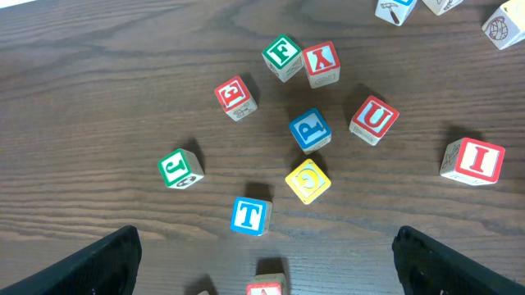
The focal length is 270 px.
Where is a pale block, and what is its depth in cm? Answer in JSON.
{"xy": [392, 13], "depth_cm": 26.4}
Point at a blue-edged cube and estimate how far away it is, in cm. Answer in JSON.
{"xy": [310, 129], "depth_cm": 24.2}
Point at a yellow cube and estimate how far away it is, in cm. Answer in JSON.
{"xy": [308, 181], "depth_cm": 23.3}
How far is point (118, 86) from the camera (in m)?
0.34
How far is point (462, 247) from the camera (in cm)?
22.4
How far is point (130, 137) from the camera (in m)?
0.32
